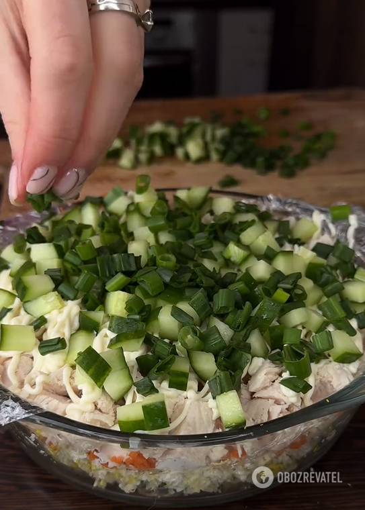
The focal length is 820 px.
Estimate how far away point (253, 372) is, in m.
0.271
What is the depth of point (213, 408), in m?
0.256
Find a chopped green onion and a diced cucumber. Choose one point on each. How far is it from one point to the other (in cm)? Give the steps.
Chopped green onion: pixel (296, 384), depth ≈ 25.9 cm
Diced cucumber: pixel (117, 374), depth ≈ 26.2 cm
Gap across the image ≈ 5.7 cm
Depth gap = 26.2 - 25.9 = 0.3 cm
Straight-line distance = sqrt(gap across the image^2 + depth gap^2) = sqrt(5.7^2 + 0.3^2) = 5.7 cm
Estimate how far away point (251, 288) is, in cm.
29.5
